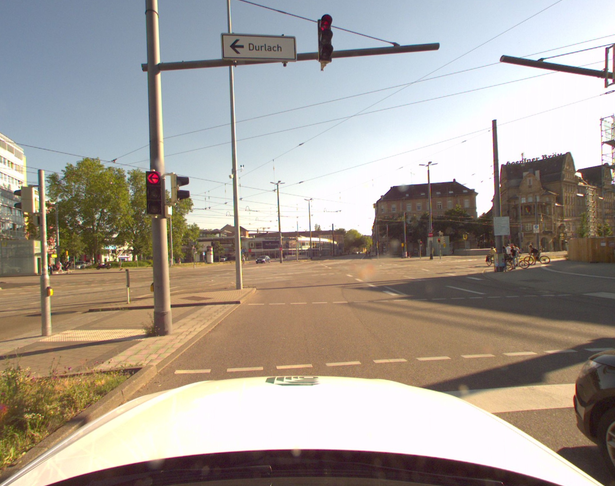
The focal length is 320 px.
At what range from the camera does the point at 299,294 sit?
1251 cm

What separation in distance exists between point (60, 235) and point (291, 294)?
180ft

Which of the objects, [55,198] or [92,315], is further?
[55,198]

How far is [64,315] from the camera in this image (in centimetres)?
908

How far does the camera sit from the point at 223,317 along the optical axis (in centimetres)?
786

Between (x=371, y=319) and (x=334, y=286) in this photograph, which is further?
(x=334, y=286)

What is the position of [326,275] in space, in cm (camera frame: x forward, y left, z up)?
(2232, -127, -221)

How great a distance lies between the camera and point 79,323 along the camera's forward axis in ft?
25.3

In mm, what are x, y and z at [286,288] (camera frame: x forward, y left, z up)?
(14686, 1008, -2077)

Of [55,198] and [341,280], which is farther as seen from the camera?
[55,198]

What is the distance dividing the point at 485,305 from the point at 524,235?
78940mm

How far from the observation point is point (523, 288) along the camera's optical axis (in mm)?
14367

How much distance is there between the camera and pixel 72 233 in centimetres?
5316

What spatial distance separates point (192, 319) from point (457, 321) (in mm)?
6175

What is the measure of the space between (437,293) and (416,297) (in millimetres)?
1545

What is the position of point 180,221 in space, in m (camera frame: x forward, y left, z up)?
(69.65, 28.28, 4.61)

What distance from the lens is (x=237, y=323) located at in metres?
7.25

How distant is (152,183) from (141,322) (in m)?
3.55

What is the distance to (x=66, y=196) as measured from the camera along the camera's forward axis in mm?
55563

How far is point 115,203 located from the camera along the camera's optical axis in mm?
54552

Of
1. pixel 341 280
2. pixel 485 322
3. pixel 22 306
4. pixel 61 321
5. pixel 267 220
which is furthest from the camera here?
pixel 267 220

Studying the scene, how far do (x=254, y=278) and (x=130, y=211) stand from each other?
152 ft

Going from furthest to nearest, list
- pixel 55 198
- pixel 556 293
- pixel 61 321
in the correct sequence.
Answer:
pixel 55 198 > pixel 556 293 > pixel 61 321
